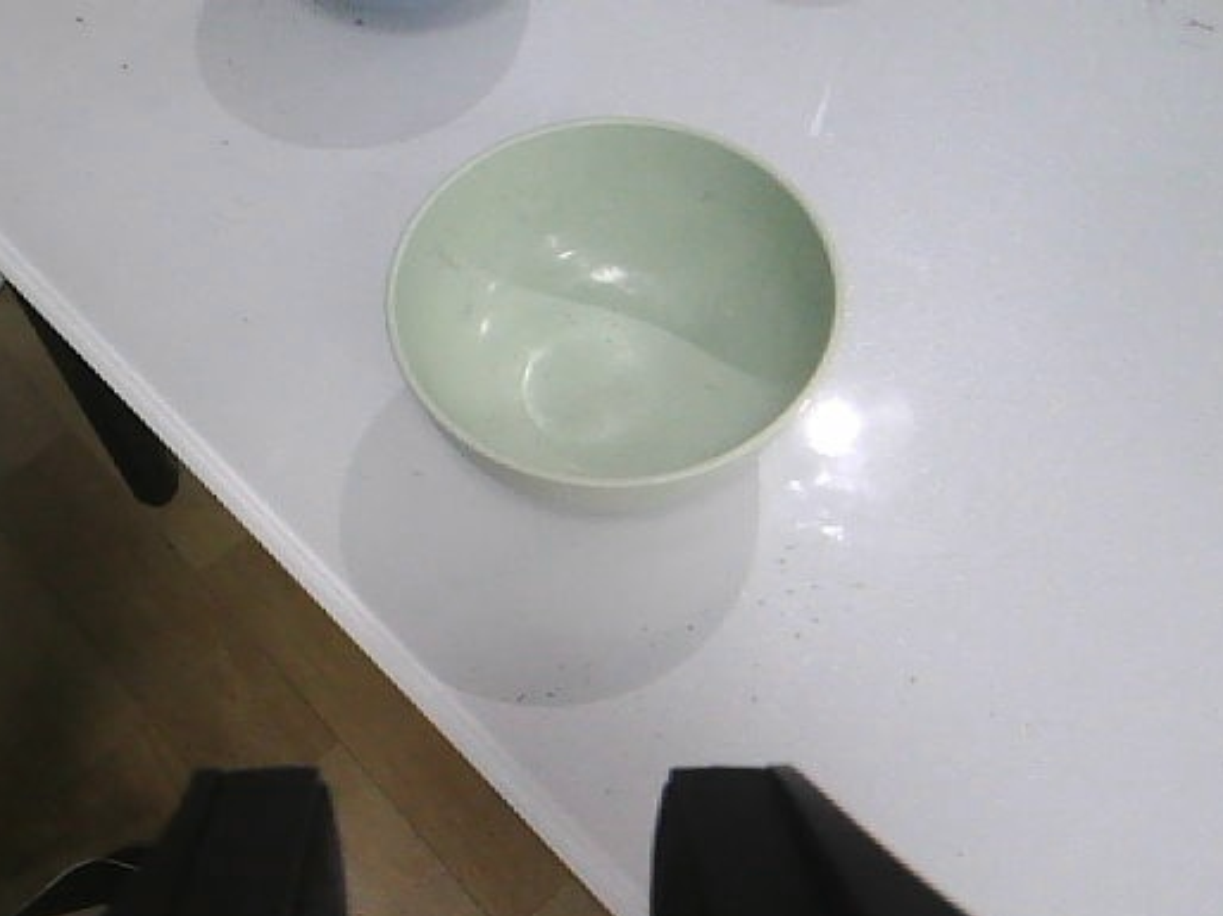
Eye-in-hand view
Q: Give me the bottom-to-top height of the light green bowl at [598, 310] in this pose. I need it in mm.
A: Approximately 61 millimetres
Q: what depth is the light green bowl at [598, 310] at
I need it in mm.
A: Approximately 397 millimetres
